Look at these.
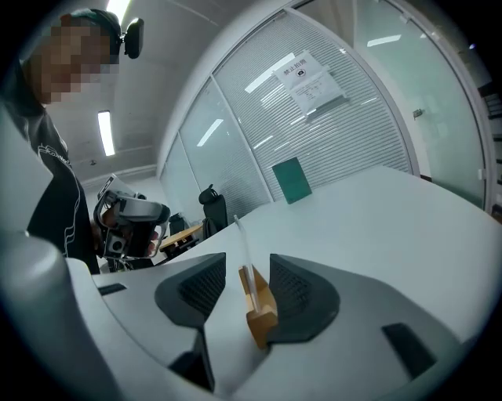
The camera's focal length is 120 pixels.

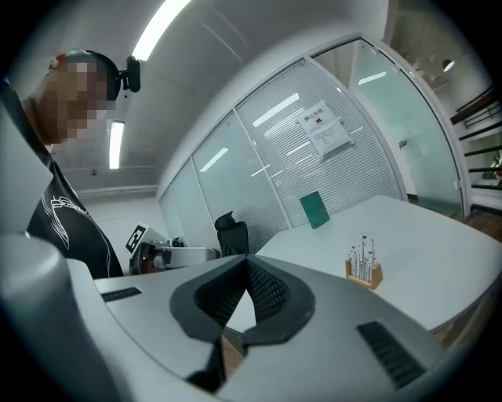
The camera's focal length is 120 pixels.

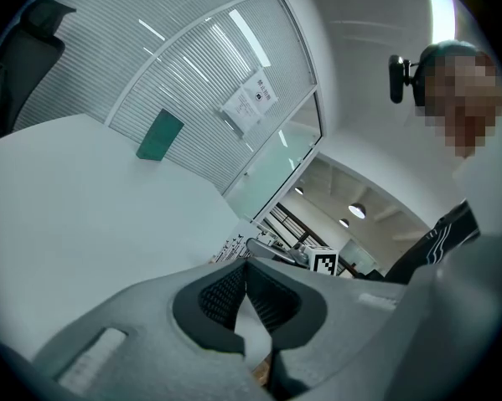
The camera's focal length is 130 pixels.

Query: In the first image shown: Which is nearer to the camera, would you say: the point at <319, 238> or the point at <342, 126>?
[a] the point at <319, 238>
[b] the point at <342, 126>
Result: [a]
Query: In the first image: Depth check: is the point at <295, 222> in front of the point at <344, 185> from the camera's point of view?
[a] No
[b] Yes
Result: [b]
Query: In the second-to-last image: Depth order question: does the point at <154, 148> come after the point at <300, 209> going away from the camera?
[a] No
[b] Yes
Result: [b]
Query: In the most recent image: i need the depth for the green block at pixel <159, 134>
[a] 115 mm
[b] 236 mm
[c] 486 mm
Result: [c]
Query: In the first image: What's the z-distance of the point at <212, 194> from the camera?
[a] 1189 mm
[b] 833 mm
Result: [a]
